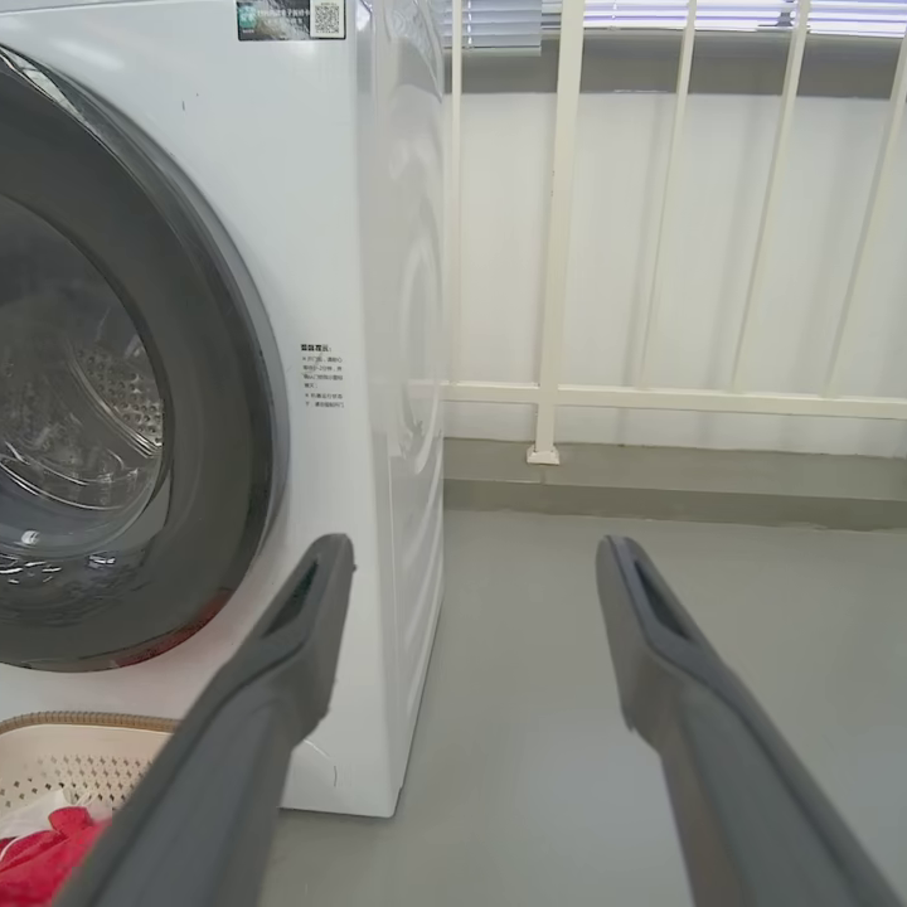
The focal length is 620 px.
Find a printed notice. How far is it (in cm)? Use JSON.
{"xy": [318, 363], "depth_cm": 44.6}
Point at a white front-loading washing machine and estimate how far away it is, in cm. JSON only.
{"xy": [43, 231], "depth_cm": 44.0}
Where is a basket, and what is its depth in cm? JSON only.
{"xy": [82, 751], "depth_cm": 62.0}
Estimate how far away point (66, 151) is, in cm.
37.2
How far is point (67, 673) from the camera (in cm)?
55.2
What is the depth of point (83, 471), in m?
0.547
